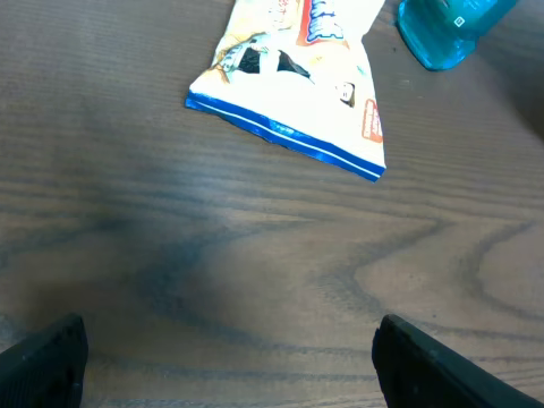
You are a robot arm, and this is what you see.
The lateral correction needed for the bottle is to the right.
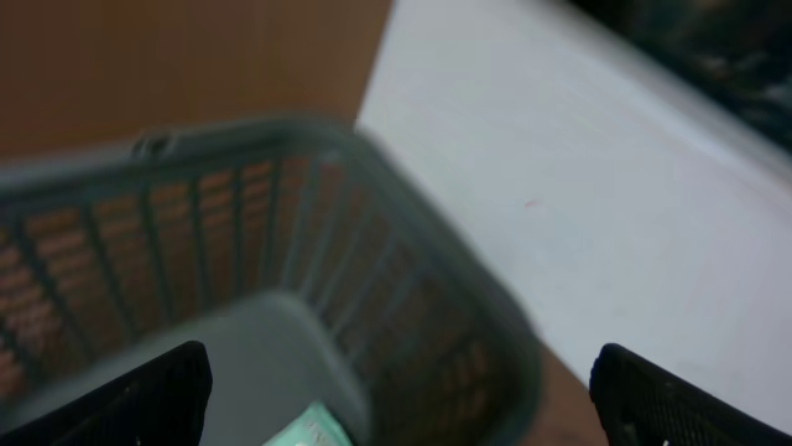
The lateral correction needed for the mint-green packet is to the left.
